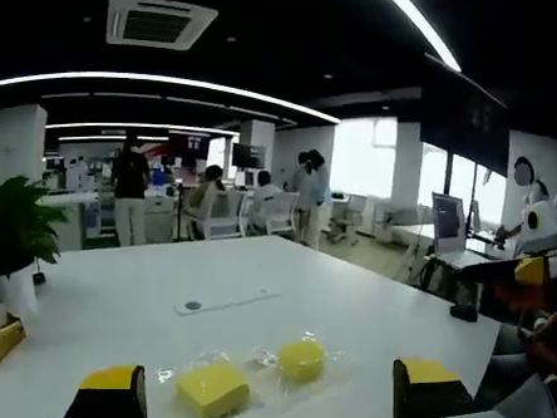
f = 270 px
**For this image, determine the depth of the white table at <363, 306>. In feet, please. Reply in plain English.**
The image puts the white table at <363, 306> at a depth of 2.2 ft.

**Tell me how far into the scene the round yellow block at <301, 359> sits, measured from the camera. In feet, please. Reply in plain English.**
The distance between the lens and the round yellow block at <301, 359> is 1.3 ft.

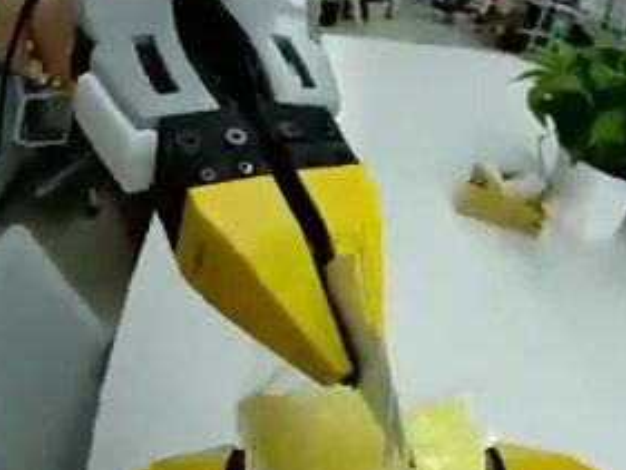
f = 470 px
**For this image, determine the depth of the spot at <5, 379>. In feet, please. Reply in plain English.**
The image puts the spot at <5, 379> at a depth of 1.1 ft.

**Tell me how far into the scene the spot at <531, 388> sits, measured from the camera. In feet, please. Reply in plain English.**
The distance between the lens and the spot at <531, 388> is 1.4 ft.

